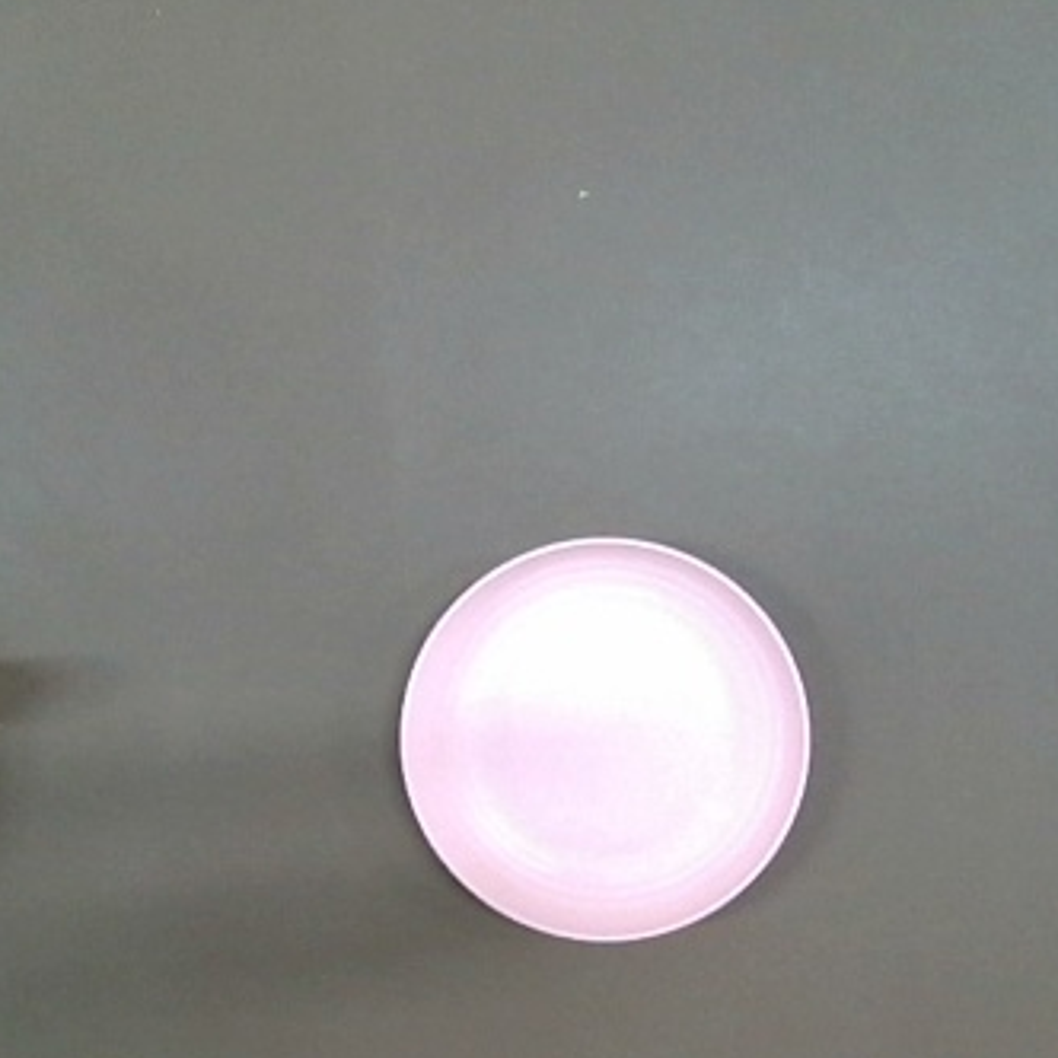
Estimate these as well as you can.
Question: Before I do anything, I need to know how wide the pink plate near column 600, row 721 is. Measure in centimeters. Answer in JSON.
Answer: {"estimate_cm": 19.5}

